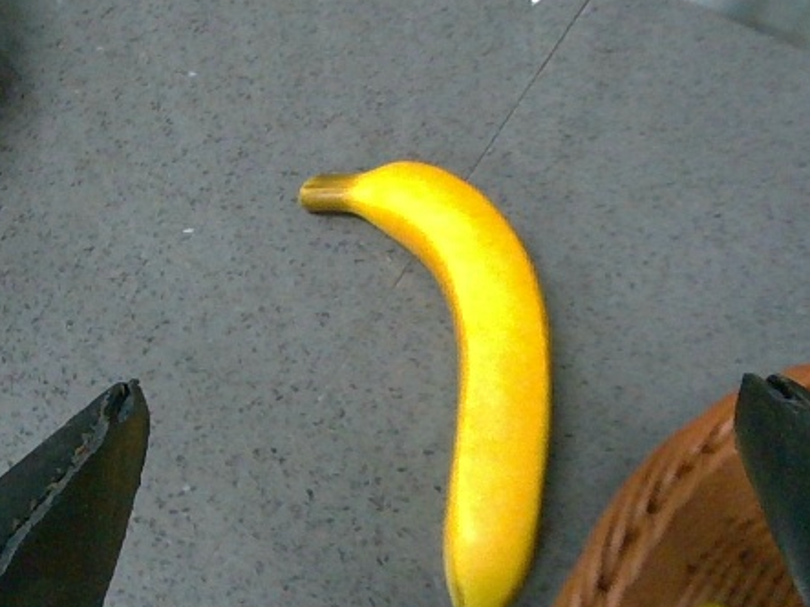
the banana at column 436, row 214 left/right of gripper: right
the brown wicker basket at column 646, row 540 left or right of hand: right
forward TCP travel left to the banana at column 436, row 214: 8 inches
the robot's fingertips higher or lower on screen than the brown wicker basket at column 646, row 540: higher
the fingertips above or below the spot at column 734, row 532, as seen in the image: above
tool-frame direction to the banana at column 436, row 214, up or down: down
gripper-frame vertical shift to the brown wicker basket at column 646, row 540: down 5 inches
